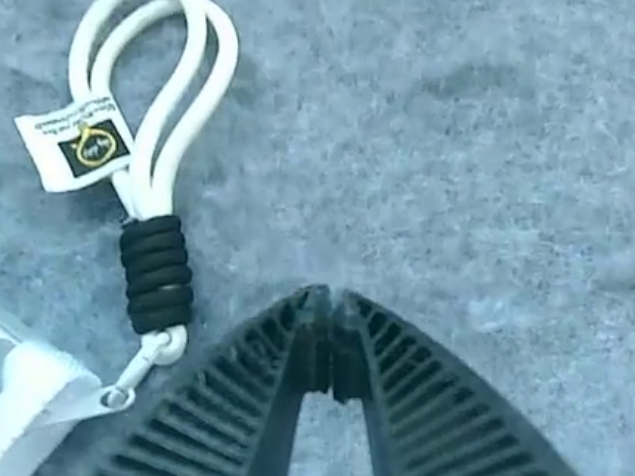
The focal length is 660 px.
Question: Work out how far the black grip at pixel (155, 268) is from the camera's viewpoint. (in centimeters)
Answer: Looking through the camera, the black grip at pixel (155, 268) is about 18.0cm away.

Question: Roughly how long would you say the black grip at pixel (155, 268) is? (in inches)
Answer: End to end, the black grip at pixel (155, 268) spans about 1.2in.

